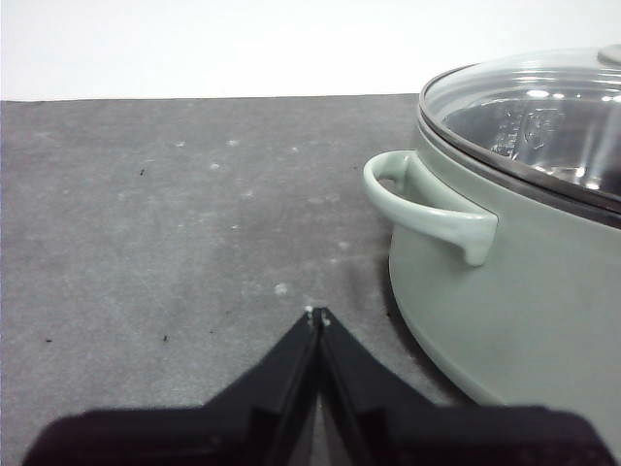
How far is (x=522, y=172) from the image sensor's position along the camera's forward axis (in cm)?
16.7

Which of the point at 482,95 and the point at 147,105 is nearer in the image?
the point at 482,95

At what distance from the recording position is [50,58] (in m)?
0.66

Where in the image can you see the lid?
(543, 116)

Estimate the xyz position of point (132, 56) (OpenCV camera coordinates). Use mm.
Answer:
(-280, -267, 669)

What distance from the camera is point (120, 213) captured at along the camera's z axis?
41.0 centimetres

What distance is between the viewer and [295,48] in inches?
27.20

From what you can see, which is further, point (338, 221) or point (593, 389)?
point (338, 221)

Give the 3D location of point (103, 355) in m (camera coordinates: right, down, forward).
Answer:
(-0.131, 0.075, 0.271)

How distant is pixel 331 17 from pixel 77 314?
1.854ft

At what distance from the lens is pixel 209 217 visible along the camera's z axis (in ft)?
1.33

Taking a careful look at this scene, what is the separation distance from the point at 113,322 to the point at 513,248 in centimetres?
25.0

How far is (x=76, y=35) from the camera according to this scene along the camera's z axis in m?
0.64

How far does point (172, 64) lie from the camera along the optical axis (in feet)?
2.23

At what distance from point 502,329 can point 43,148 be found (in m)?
0.55

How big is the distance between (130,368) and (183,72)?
0.55m

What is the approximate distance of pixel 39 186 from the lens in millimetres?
451

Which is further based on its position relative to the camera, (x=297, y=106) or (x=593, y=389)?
(x=297, y=106)
